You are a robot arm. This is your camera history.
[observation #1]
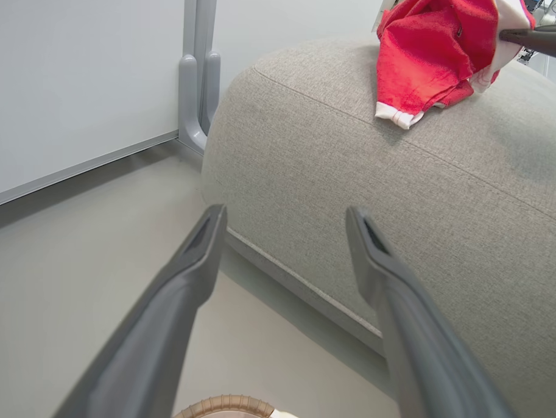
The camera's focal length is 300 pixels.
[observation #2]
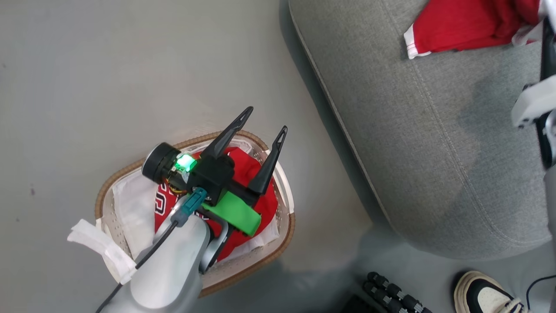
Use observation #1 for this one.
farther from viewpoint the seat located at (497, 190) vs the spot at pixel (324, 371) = spot at pixel (324, 371)
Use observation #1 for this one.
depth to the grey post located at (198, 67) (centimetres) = 60
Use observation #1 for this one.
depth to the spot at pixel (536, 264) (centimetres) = 25
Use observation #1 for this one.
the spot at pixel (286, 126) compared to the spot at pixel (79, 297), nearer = spot at pixel (286, 126)
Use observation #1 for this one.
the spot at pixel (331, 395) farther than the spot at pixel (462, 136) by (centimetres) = 13
